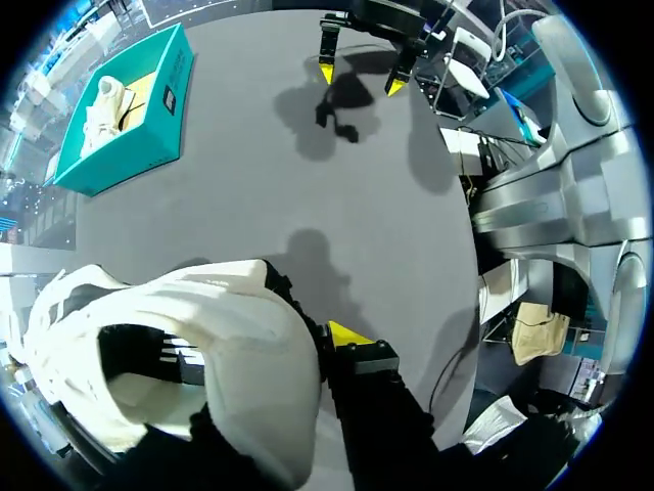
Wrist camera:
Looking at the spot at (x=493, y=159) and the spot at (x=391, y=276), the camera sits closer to the spot at (x=391, y=276).
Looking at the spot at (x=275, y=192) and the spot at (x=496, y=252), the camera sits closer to the spot at (x=275, y=192).
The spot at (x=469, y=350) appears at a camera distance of 40.4 centimeters.
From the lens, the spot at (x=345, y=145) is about 38.9 centimeters away.
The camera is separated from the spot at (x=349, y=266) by 37.4 centimeters.
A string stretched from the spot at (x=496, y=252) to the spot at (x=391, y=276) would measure 63.4 centimeters.
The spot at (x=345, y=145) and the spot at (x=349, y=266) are 23.1 centimeters apart.
